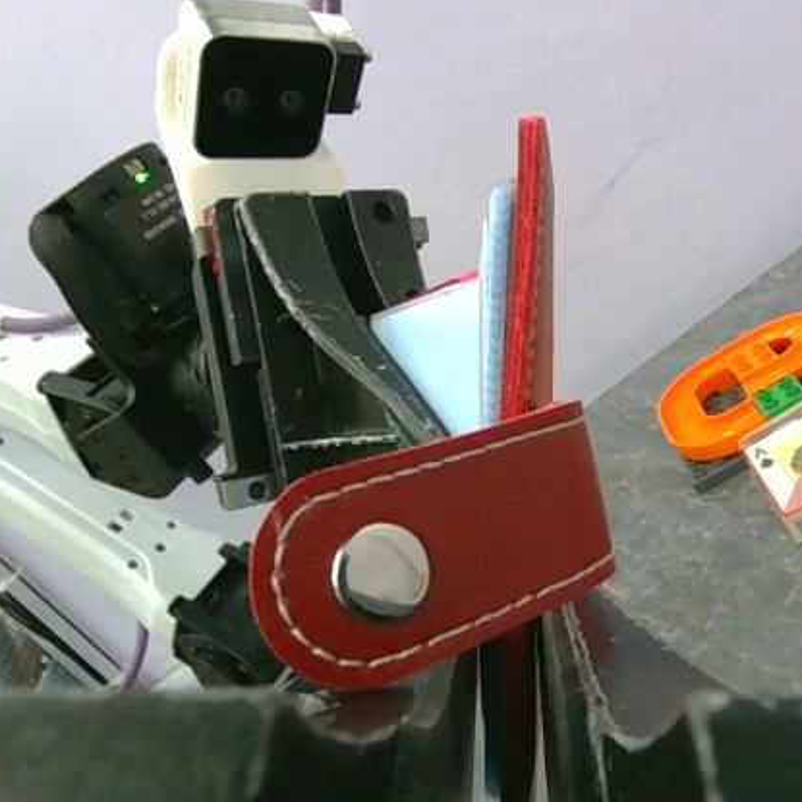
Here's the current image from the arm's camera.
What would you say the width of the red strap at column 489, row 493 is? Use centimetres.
The red strap at column 489, row 493: about 2.1 cm.

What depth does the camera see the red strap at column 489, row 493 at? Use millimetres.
Around 89 mm.

